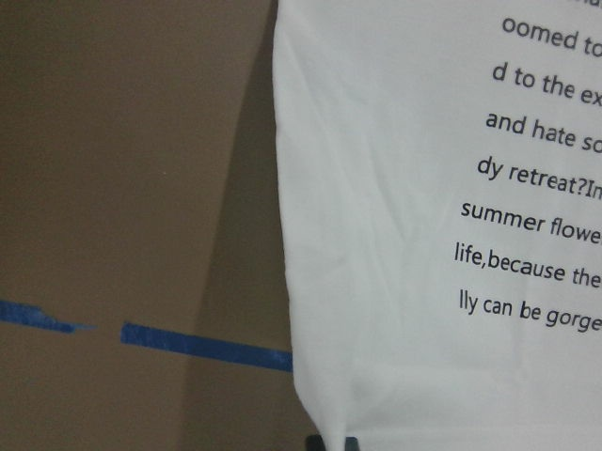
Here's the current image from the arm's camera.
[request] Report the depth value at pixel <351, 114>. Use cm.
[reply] 20.2cm
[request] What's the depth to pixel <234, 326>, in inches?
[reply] 8.3in
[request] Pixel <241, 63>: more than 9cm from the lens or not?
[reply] yes
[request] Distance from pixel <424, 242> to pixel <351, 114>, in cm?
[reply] 7.1cm
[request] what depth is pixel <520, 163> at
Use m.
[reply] 0.214m
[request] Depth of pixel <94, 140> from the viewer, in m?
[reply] 0.195m
